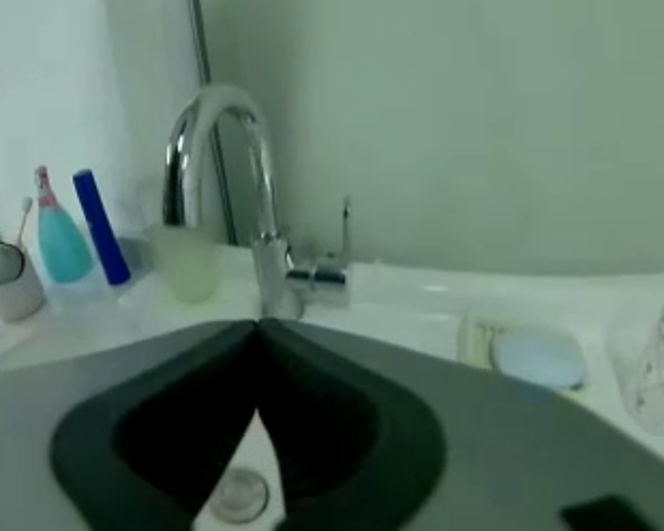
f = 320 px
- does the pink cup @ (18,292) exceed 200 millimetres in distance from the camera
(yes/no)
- Yes
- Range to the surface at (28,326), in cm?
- 34.4 centimetres
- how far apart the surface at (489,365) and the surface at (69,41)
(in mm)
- 710 millimetres
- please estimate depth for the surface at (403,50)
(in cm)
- 36.7 centimetres
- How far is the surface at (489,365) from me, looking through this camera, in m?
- 0.295 metres
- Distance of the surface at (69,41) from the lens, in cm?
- 32.4 centimetres
